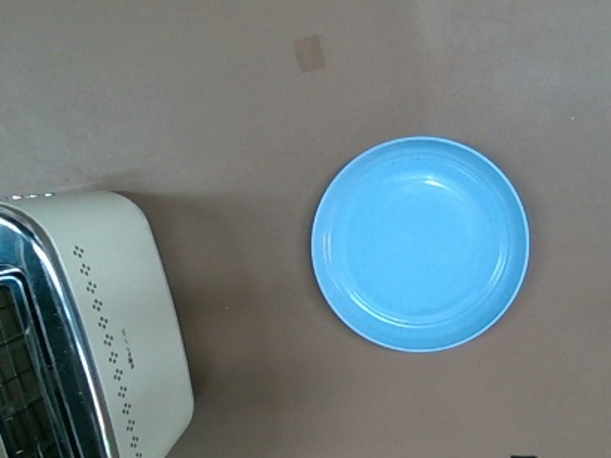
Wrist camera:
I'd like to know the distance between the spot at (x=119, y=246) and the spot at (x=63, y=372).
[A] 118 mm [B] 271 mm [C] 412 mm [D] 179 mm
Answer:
[A] 118 mm
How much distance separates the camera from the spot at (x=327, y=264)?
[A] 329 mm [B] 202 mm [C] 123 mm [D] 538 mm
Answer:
[D] 538 mm
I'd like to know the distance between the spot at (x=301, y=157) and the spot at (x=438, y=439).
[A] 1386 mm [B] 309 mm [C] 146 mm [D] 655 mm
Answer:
[B] 309 mm
